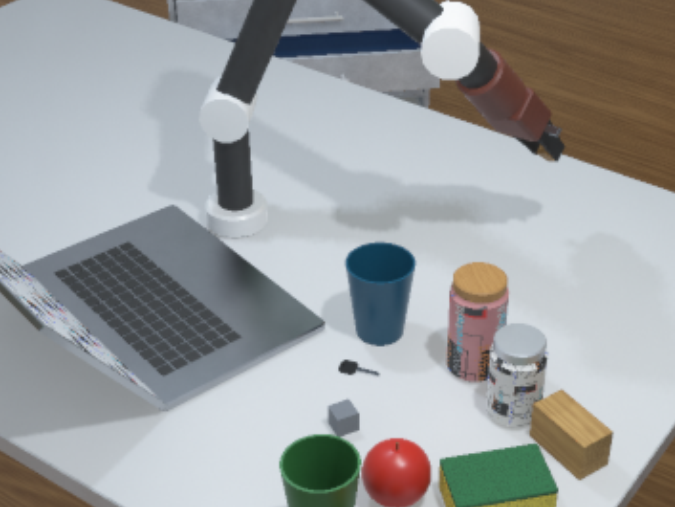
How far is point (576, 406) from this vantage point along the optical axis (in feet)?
4.276

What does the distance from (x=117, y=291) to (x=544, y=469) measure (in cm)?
60.9

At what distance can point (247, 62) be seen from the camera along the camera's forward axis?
1.521m

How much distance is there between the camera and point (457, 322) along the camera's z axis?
1.369 m

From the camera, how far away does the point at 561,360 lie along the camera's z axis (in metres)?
1.443

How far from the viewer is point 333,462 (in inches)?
47.26

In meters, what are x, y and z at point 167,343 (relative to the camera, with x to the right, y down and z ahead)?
(-0.205, 0.109, 1.464)

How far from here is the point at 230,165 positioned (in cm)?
161.4

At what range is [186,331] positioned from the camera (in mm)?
1480

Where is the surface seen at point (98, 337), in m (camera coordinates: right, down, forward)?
(-0.289, 0.102, 1.475)

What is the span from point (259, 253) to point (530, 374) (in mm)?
480

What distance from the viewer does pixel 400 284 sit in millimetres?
1410

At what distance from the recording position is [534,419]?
1318 millimetres

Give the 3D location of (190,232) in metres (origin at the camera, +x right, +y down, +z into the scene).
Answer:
(-0.201, -0.029, 1.656)
